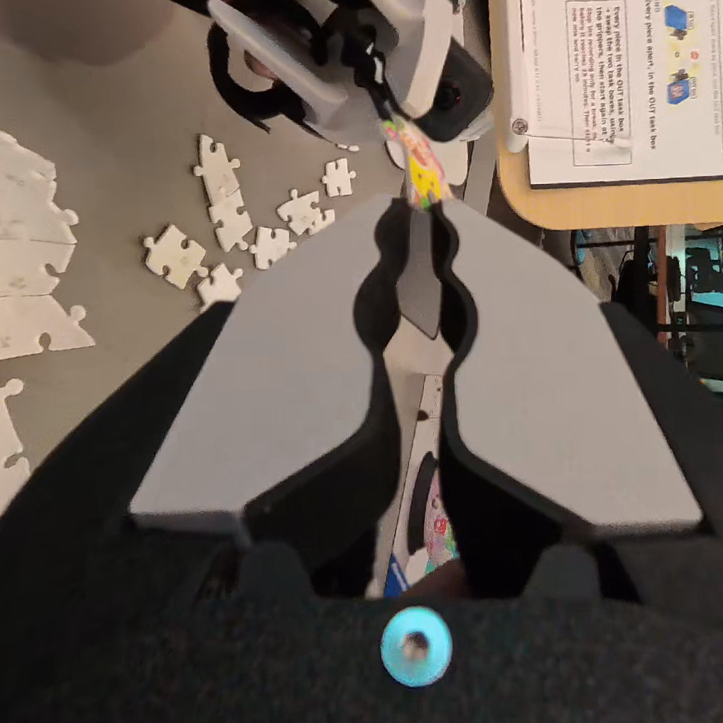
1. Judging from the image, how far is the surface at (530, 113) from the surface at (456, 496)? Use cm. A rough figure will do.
39 cm.
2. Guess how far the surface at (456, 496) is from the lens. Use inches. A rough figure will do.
3 in.
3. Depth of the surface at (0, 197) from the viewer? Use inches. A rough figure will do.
8 in.
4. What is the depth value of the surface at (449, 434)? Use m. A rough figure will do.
0.07 m.
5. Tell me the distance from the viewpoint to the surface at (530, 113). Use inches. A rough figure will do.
15 in.
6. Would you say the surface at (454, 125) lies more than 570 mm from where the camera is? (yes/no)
No.
